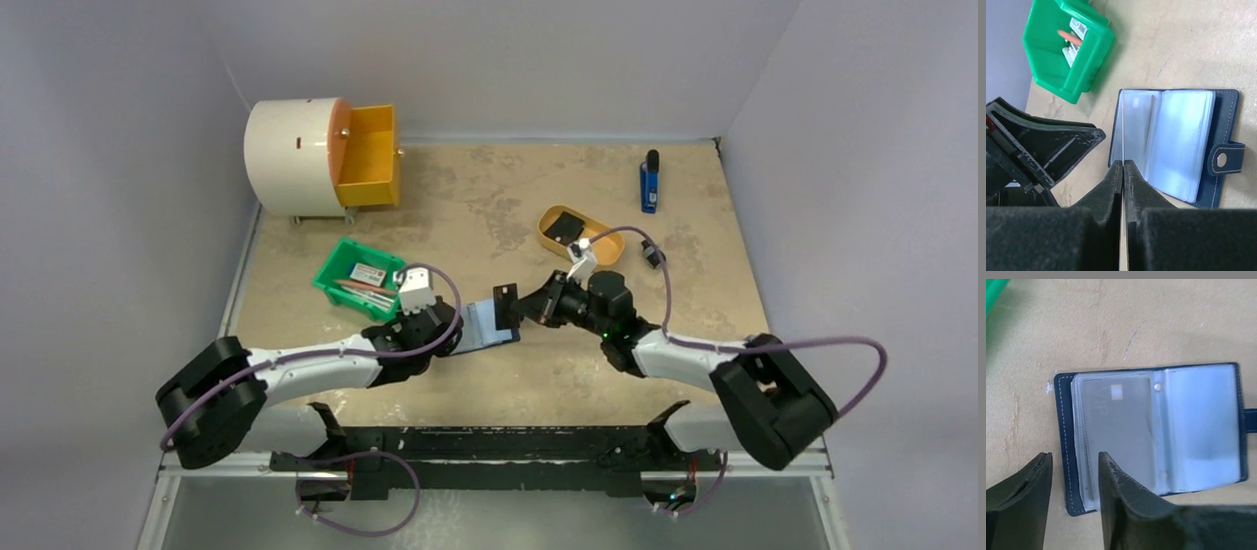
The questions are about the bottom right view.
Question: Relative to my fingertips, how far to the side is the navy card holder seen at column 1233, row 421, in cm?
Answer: Measured sideways from the fingers, the position of the navy card holder seen at column 1233, row 421 is 12.7 centimeters right.

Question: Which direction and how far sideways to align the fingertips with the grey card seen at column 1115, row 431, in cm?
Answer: In the left-right direction, the grey card seen at column 1115, row 431 is displaced from the claw by 2.8 centimeters right.

